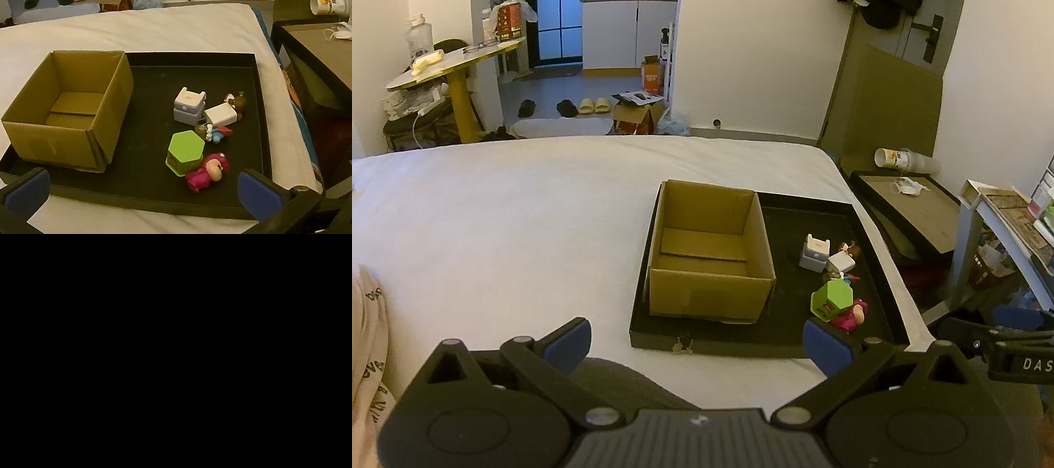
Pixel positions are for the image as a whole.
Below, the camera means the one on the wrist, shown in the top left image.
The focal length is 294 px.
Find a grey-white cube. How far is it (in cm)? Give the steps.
Pixel: (189, 106)
Endpoints: (185, 123), (193, 92)
Apparent span = √((193 − 185)² + (123 − 92)²) = 32 px
Physical span ≈ 5.2 cm
Distance = focal length × physical span / apparent span = 294 × 5.2 / 32 = 47.8 cm
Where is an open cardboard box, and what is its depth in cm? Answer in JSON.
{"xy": [72, 111], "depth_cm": 49.7}
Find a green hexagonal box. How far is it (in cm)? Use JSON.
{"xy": [185, 150], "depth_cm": 36.7}
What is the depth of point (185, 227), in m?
0.341
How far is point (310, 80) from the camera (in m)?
0.527
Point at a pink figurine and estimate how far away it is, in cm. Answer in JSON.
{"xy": [207, 170], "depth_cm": 36.5}
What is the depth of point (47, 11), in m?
1.940
